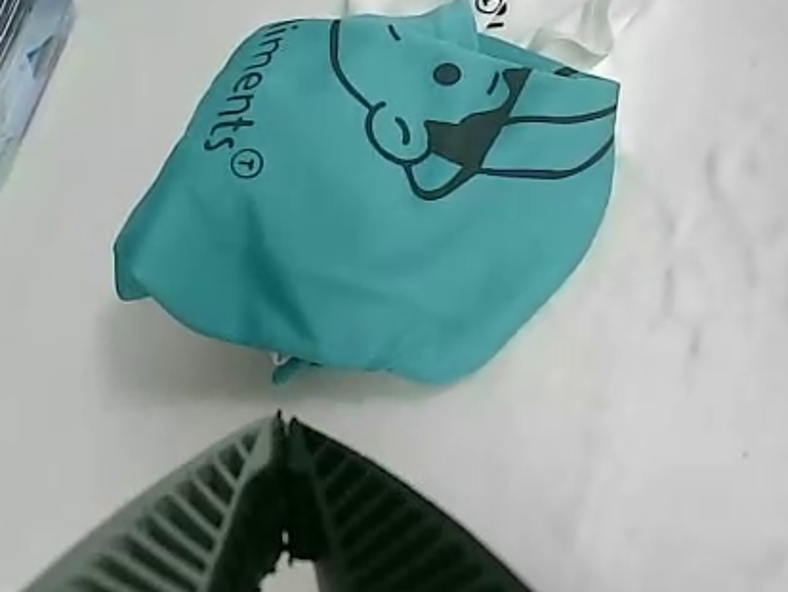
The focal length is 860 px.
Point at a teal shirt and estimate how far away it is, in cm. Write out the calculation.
Position in the image: (382, 186)
Edges: (203, 99), (552, 292)
Apparent size = √((552 − 203)² + (292 − 99)²) = 399 px
Physical size ≈ 15.8 cm
Distance = focal length × physical size ÷ apparent size = 860 × 15.8 ÷ 399 = 34.1 cm
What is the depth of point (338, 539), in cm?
10.6
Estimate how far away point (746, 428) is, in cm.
26.8
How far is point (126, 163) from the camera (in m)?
0.446
